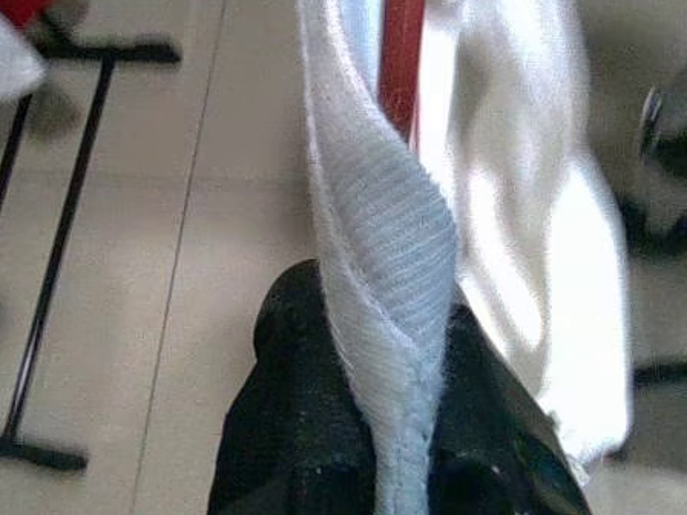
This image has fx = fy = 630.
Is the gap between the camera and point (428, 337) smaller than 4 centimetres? No.
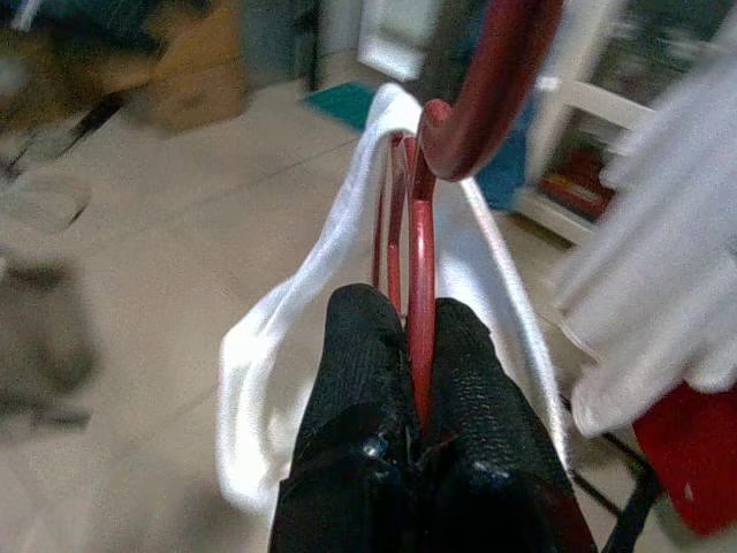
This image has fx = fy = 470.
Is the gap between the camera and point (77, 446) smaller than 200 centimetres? Yes.
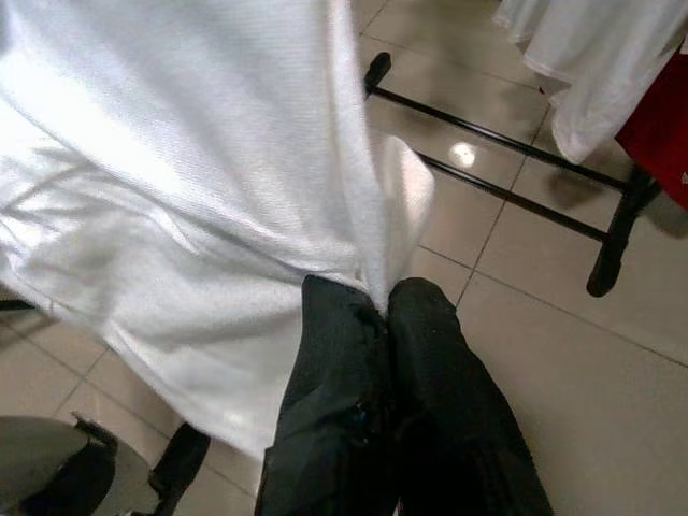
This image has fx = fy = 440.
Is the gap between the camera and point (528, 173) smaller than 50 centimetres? No.
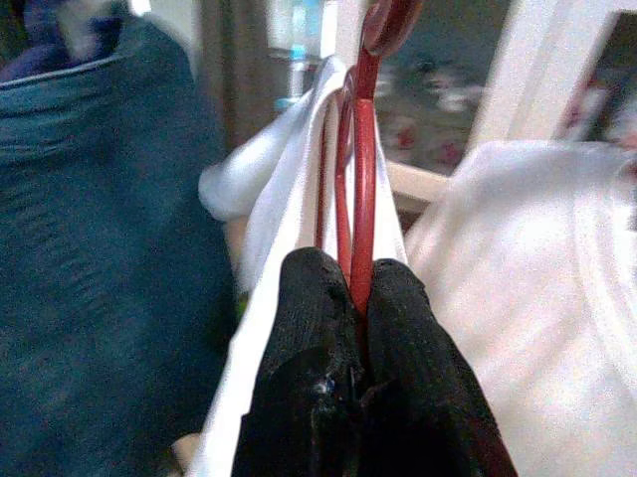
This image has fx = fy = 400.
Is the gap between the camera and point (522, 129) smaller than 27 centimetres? No.
